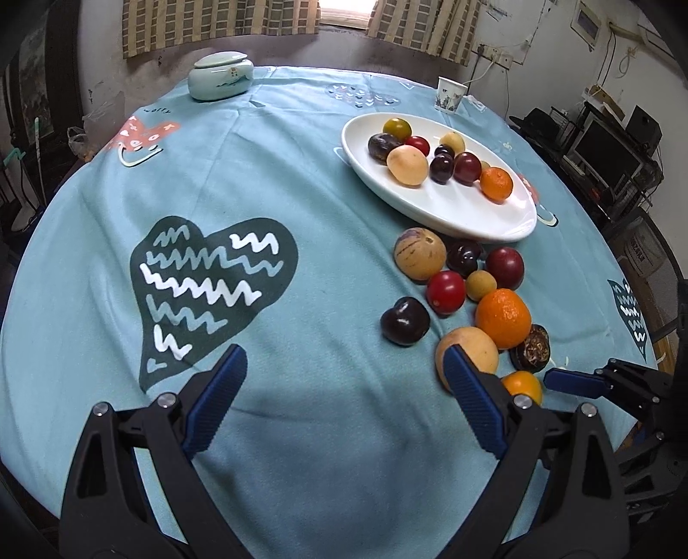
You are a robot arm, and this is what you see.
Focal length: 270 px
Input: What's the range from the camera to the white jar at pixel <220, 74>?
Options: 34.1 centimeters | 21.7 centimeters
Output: 34.1 centimeters
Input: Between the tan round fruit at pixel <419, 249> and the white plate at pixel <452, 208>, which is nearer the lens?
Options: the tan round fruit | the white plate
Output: the tan round fruit
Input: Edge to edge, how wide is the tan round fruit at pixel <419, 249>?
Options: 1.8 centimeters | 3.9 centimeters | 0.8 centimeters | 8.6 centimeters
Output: 3.9 centimeters
